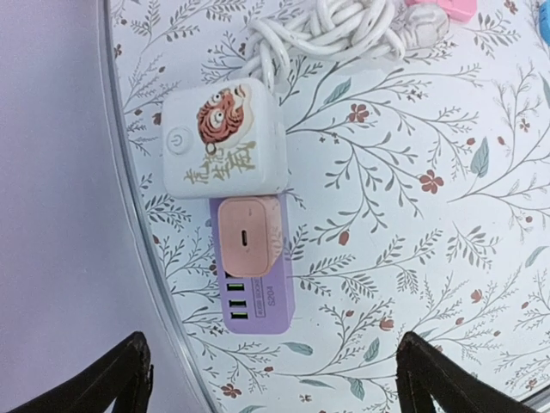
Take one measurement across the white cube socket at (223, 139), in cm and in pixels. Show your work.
Actual size ≈ 5.4 cm
Edges: (219, 83), (227, 196)
Apparent size = √((227 - 219)² + (196 - 83)²) = 113 px
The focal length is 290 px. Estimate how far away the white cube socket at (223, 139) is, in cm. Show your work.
Depth = focal length · actual size / apparent size = 290 · 5.4 / 113 = 13.9 cm
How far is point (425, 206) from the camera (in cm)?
20.1
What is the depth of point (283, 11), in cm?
21.4
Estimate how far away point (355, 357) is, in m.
0.213
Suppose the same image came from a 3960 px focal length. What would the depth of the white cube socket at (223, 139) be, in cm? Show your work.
Depth = focal length · actual size / apparent size = 3960 · 5.4 / 113 = 189.2 cm
